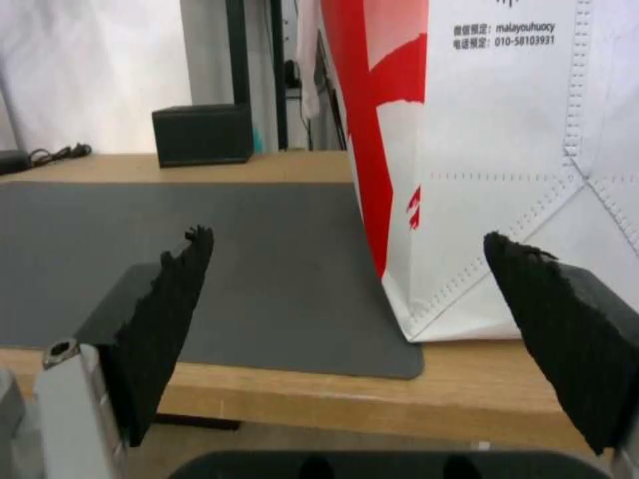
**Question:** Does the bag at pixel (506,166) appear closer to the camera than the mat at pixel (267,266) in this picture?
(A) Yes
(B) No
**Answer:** A

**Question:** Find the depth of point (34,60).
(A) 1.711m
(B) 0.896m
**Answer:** B

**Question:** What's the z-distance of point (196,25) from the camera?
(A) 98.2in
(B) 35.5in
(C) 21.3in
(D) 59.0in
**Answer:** B

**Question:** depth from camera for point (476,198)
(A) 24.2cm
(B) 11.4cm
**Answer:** A

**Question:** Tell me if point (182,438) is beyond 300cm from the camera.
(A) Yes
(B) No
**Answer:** B

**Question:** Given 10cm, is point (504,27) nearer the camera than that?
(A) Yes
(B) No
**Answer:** B

